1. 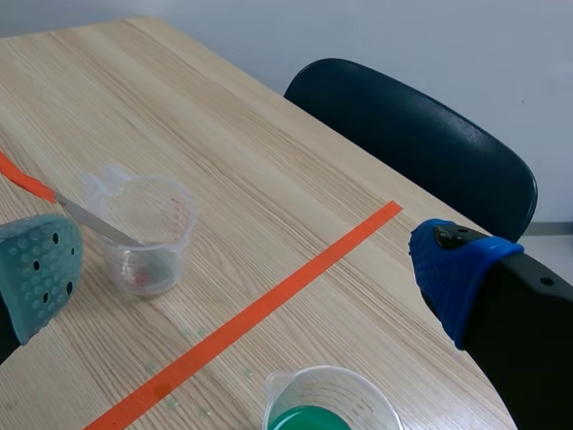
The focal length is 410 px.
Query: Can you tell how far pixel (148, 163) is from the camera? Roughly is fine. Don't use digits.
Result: fifty-two centimetres
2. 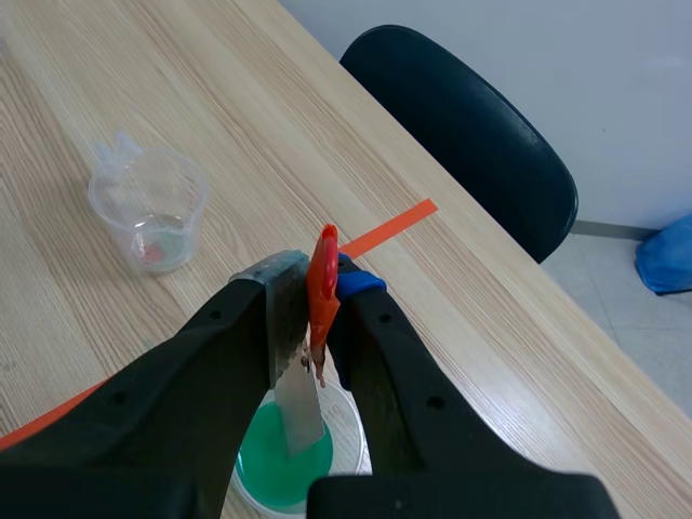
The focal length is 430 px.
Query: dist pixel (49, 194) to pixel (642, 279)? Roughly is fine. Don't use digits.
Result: one hundred ninety-one centimetres
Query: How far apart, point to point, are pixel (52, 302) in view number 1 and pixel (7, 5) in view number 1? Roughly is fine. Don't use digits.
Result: ninety-one centimetres
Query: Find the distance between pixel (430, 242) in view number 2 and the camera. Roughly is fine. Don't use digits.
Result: fifty-two centimetres
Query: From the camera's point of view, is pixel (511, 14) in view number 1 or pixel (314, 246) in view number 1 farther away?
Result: pixel (511, 14) in view number 1
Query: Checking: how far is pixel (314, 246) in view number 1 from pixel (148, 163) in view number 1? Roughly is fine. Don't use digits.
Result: twenty-four centimetres
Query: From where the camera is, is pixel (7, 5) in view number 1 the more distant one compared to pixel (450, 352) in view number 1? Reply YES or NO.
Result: YES
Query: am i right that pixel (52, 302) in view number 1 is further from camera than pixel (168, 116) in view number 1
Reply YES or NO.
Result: NO
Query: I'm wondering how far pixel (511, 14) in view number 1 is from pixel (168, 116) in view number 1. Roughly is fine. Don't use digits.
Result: eighty-eight centimetres
